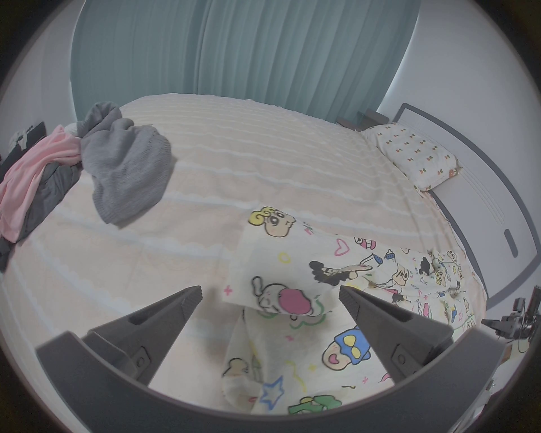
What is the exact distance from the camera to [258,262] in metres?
0.12

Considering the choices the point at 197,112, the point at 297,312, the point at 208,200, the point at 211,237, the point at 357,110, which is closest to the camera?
the point at 297,312

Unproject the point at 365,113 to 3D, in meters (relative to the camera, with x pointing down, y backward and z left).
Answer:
(-1.047, -1.127, -0.978)

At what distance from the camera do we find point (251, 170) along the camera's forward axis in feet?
0.87

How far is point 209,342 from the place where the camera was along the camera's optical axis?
3.76 inches

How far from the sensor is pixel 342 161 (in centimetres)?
41.9

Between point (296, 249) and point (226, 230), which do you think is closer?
point (296, 249)

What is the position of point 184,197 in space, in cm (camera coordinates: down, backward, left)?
(-2.7, -19.1, 12.2)

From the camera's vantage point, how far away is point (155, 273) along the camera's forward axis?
120 mm

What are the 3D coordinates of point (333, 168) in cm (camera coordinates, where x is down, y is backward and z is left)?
(-13.0, -36.2, -17.1)

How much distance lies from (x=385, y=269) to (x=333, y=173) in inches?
10.04

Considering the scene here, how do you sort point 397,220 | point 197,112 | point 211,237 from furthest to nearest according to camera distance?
point 197,112 → point 397,220 → point 211,237

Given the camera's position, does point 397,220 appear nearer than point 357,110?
Yes

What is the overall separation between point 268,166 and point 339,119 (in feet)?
4.87

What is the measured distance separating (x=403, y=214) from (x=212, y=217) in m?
0.46

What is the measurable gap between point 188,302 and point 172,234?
107 mm

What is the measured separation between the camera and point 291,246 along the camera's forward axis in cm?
13.1

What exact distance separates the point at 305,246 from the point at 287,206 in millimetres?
97

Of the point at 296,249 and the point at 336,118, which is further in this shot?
the point at 336,118

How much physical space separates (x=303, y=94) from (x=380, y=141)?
754mm

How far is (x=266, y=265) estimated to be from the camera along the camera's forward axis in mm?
116

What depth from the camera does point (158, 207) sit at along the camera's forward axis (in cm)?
17.0

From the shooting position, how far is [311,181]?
0.29 meters
